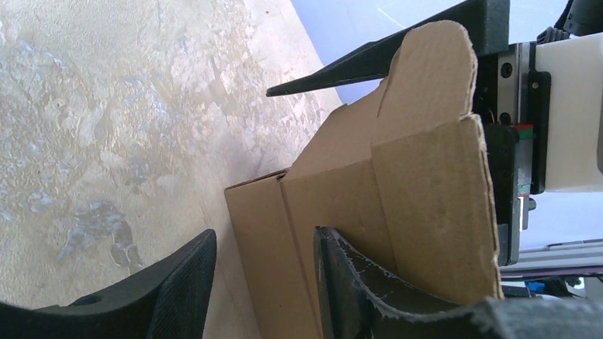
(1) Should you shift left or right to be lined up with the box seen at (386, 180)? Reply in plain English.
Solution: The box? right.
